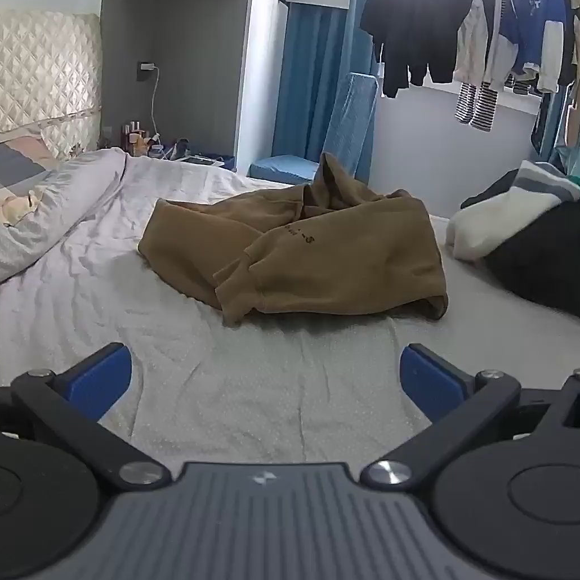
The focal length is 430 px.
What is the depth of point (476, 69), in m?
1.72
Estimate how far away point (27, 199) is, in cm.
76.6
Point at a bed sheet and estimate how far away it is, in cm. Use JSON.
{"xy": [275, 387], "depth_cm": 49.1}
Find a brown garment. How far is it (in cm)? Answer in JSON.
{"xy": [328, 245], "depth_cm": 62.3}
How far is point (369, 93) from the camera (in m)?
1.92
